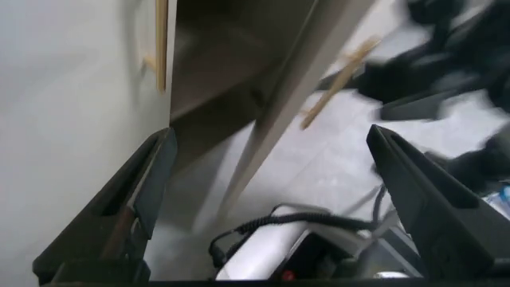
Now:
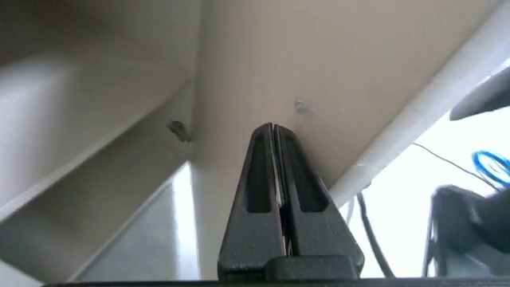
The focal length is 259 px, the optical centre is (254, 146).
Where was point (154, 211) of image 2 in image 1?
[222, 152]
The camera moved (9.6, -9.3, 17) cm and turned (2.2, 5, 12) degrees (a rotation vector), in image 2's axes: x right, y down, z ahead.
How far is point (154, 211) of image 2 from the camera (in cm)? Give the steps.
Same point in image 1: (222, 152)
Lens distortion: small
With the camera's turn undone = (222, 152) rotated by (-2.2, -5, -12) degrees = (202, 171)
Disparity in x = 202 - 154 = 48 px
Pixels from centre = 202 - 254 = -52 px
Depth = (focal length * move right - pixels from centre * move ahead) / disparity = (259 * 9.6 - (-52) * 17) / 48 = (2486.4 - (-884)) / 48 = 3370.4 / 48 = 70.2 cm
